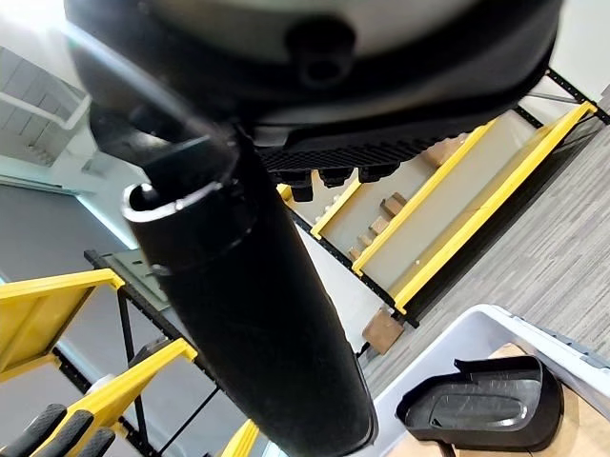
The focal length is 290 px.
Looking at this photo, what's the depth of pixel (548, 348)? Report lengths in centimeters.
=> About 35.3 cm.
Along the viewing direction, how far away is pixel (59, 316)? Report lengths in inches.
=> About 39.6 in.
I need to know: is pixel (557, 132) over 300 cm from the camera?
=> No.
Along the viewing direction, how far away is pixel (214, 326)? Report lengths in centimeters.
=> About 6.3 cm.
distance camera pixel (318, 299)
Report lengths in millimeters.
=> About 74 mm.
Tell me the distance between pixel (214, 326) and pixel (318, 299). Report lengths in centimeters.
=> About 2.6 cm.
